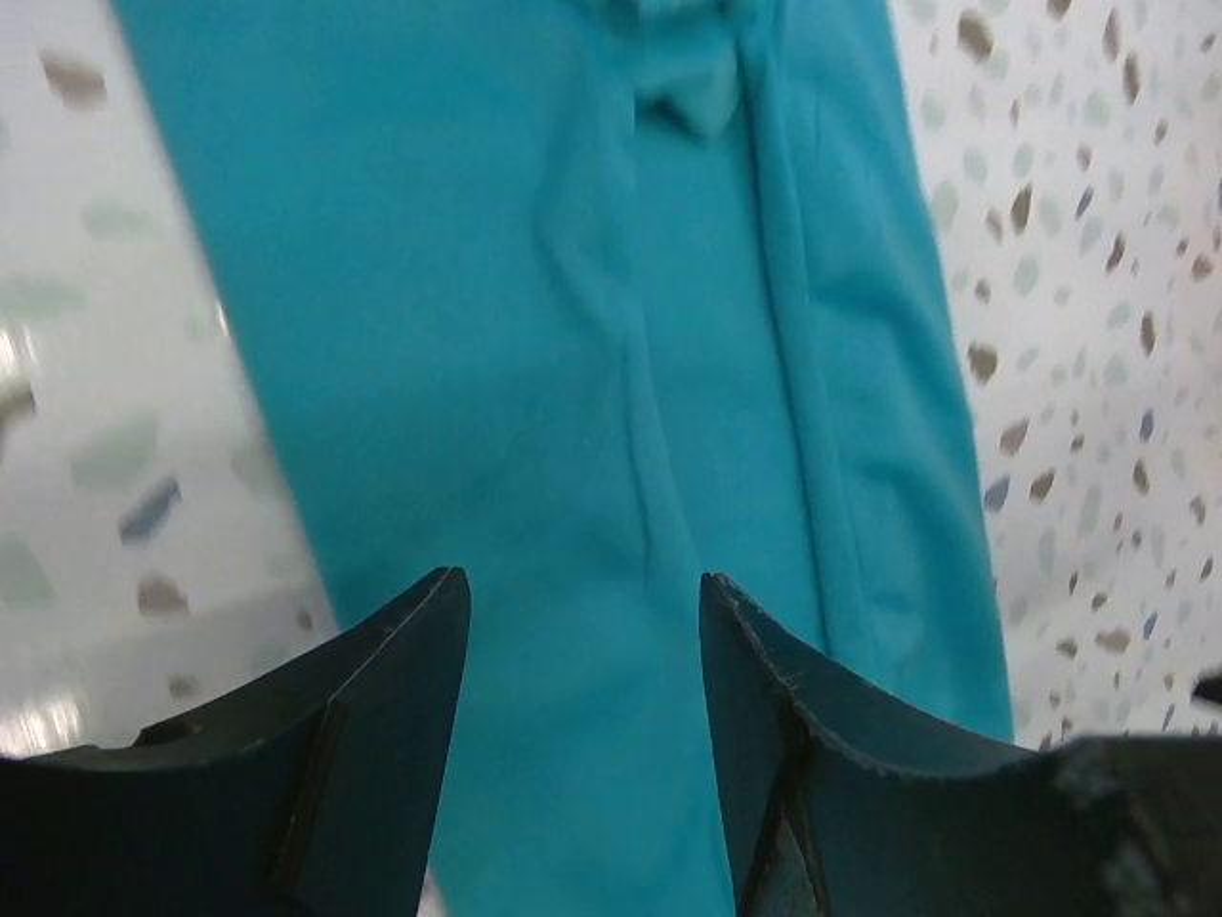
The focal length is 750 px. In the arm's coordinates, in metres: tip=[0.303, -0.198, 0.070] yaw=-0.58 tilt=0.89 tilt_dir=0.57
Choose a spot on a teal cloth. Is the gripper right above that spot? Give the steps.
Teal cloth: at (579, 277)
Where the gripper would land: (485, 542)
Offset right in the picture ≈ 0.028 m
Offset up in the picture ≈ 0.074 m
Picture right, in the arm's axes = (cos(yaw), sin(yaw)) = (cos(-0.58), sin(-0.58)) = (0.836, -0.548)
Picture up, in the arm's axes = (-sin(yaw), cos(yaw)) = (0.548, 0.836)
Move = offset right × picture right + offset up × picture up = 0.028 × (0.836, -0.548) + 0.074 × (0.548, 0.836) = (0.064, 0.047) m
New position = tip + move = (0.303, -0.198) + (0.064, 0.047) = (0.367, -0.151) m
Distance to move = √(0.064² + 0.047²) = 0.079 m
Lined up (within 0.02 m)? 0.079 ≥ 0.02, so no
